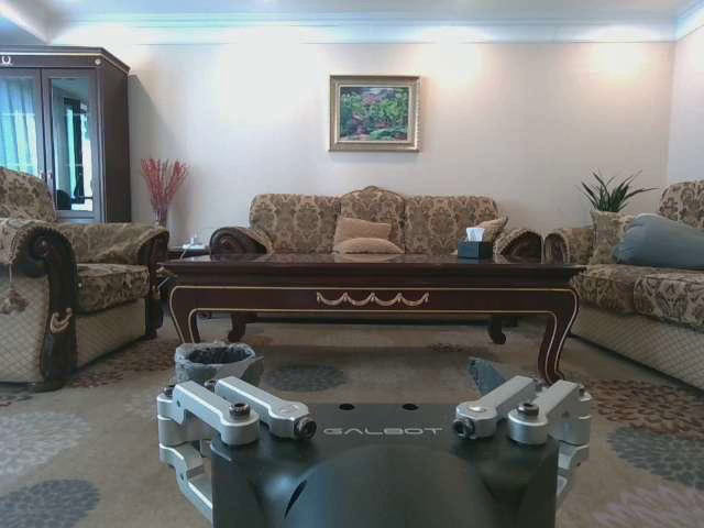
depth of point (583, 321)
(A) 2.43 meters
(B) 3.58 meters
(A)
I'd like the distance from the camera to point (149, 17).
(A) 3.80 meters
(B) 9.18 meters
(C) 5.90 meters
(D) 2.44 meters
(A)
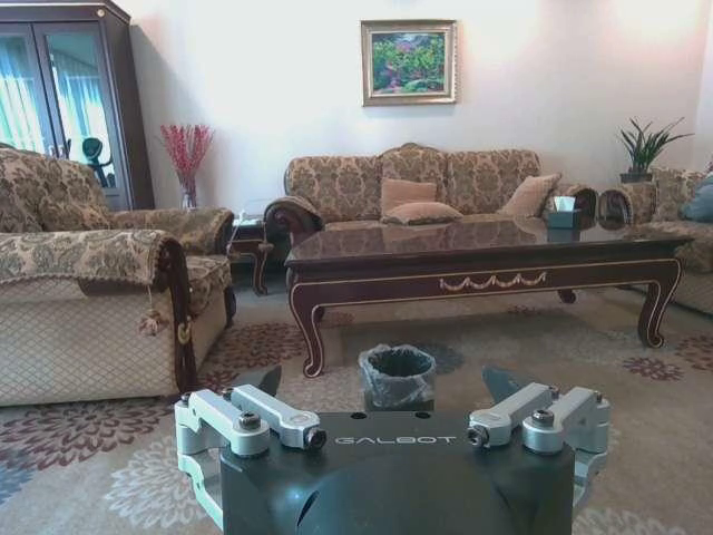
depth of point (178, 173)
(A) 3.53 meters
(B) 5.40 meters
(A)
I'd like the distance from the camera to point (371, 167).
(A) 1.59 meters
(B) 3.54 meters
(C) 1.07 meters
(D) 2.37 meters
(B)
